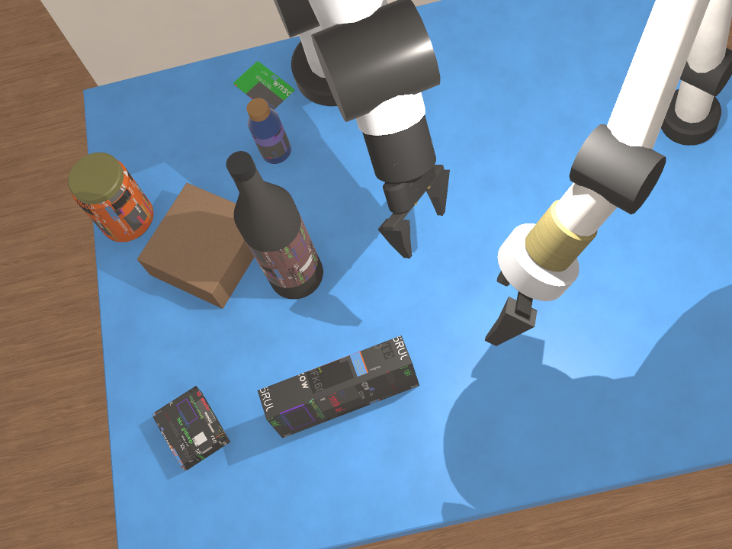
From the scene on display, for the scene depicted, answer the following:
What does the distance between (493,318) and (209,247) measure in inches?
15.53

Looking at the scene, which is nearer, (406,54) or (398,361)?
(406,54)

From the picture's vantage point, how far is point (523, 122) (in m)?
1.409

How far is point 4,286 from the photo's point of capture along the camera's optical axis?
96.81 inches

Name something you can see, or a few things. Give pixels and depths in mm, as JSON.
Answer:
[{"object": "bottle", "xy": [274, 231], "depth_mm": 1174}, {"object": "card", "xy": [264, 85], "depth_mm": 1502}]

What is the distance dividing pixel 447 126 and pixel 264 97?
0.285 meters

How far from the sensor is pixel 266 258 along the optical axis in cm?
122.9

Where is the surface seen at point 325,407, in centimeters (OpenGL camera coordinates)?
(-5.1, -16.5, -122.2)

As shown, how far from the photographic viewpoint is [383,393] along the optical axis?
124.8cm

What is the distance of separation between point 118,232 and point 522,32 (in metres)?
0.663

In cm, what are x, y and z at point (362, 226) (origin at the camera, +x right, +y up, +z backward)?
(-0.5, 6.8, -137.8)

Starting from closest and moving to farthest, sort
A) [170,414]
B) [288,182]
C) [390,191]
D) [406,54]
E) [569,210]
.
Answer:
1. [569,210]
2. [406,54]
3. [390,191]
4. [170,414]
5. [288,182]

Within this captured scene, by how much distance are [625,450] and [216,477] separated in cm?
51.2

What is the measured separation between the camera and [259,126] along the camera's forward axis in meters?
1.362

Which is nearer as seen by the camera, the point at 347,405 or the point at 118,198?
the point at 347,405

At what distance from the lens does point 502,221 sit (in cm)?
134.9

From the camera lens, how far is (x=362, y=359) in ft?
3.944

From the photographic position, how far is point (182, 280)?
4.341ft
